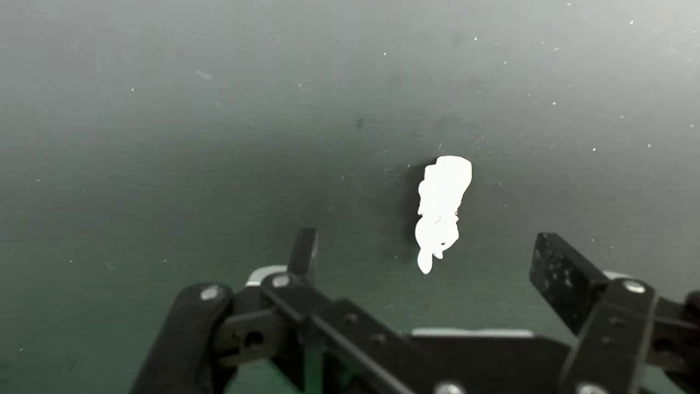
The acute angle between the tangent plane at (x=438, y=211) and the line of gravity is 76 degrees.
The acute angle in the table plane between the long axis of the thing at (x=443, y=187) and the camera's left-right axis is 82 degrees.
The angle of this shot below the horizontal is 65 degrees.
